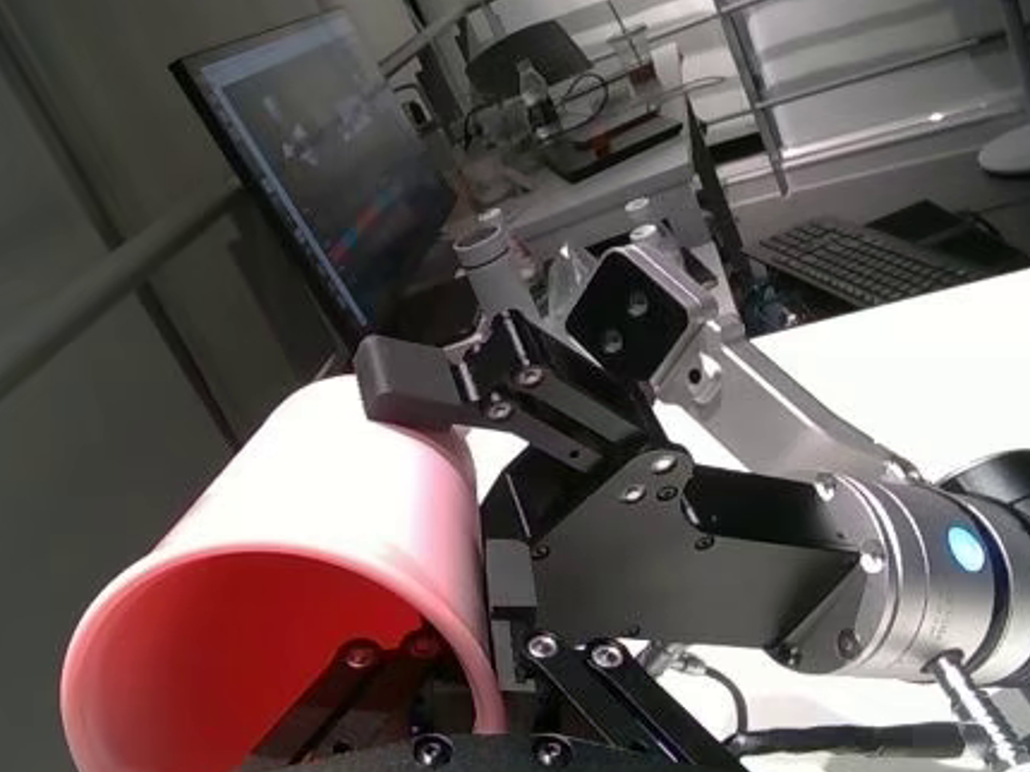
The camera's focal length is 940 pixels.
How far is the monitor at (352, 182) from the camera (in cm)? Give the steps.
Actual size: about 37.2 cm
Edge pixels: (249, 36), (415, 270)
Size in the image = sqrt((415 - 249)^2 + (270 - 36)^2) = 287 px
Distance = focal length * actual size / size in the image = 940 * 37.2 / 287 = 121.8 cm
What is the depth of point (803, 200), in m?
3.029
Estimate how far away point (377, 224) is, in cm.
123.1
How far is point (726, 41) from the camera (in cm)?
298.8
